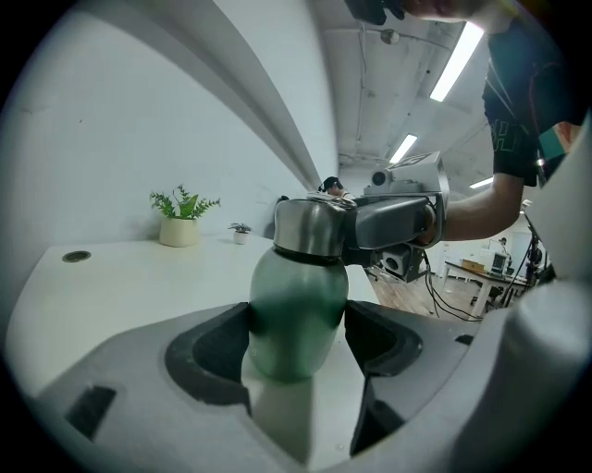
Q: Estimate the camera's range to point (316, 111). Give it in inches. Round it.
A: approximately 42 in
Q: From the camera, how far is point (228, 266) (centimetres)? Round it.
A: approximately 30 cm
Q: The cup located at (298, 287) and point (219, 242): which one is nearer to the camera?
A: the cup located at (298, 287)
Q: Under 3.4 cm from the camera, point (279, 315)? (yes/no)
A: no
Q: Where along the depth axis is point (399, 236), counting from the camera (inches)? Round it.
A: approximately 3 in
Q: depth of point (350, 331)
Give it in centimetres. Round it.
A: approximately 7 cm
